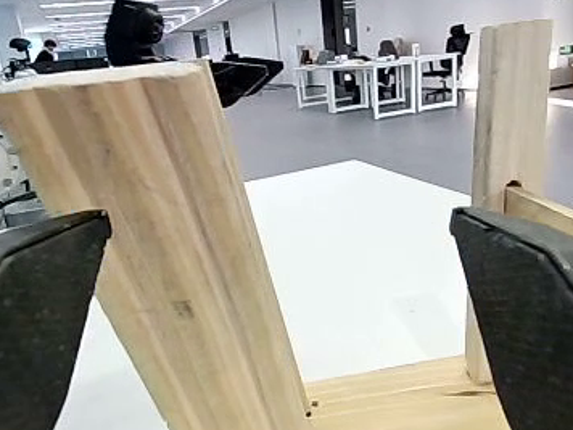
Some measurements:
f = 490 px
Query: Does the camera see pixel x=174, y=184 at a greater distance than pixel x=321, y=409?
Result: no
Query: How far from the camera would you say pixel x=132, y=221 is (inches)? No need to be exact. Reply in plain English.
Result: From where the picture was taken, pixel x=132, y=221 is about 5 inches away.
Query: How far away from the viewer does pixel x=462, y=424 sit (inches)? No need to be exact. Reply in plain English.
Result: Pixel x=462, y=424 appears at a camera distance of 12 inches.
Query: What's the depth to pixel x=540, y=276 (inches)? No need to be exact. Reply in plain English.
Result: The z-distance from the camera to pixel x=540, y=276 is 3 inches.
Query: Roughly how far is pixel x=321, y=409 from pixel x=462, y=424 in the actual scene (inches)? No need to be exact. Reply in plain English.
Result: Straight-line distance, pixel x=321, y=409 to pixel x=462, y=424: 3 inches.
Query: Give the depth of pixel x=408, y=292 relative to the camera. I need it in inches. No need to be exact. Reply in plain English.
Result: The z-distance from the camera to pixel x=408, y=292 is 19 inches.
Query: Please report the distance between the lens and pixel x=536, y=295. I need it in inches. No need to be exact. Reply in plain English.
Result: From the look of it, pixel x=536, y=295 is 3 inches from the camera.
